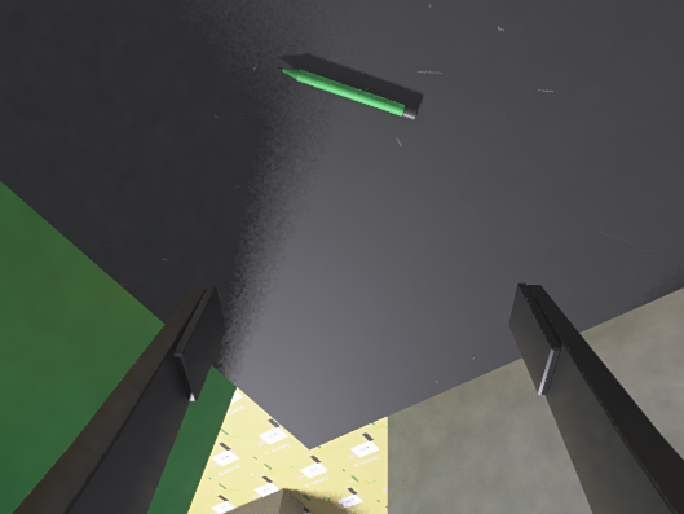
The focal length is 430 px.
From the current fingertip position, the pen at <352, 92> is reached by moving 10 mm left, 15 mm up and 225 mm forward.
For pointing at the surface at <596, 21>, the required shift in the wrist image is up.
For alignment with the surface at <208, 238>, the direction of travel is left.
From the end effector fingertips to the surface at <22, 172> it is 379 mm.
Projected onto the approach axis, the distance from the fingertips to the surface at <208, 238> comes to 234 mm.
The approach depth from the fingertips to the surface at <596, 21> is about 227 mm.
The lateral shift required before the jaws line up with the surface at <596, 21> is 159 mm right.
